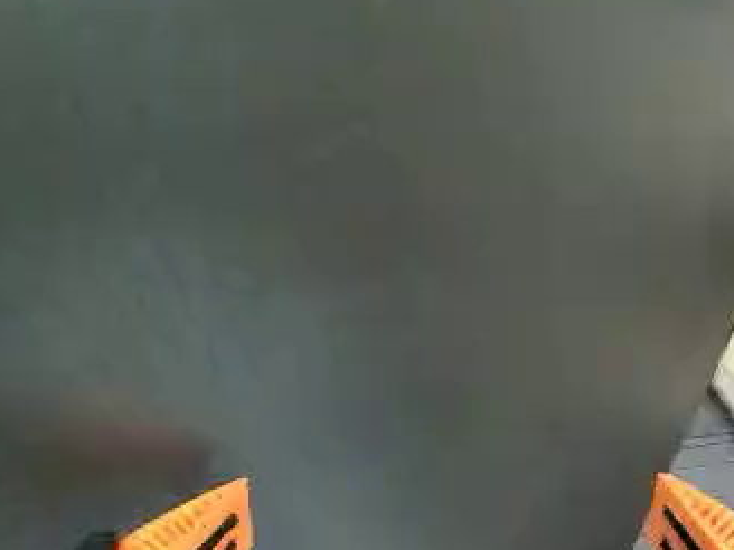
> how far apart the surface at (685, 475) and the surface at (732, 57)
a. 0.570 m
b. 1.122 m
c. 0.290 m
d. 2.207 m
b
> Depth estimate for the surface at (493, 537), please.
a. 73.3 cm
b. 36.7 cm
b
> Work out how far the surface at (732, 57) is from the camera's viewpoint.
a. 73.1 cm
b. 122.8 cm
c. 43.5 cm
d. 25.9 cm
d
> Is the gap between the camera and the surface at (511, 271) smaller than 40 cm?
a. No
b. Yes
b
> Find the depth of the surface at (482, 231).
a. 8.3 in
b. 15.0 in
a
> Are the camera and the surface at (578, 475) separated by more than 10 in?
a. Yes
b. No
a
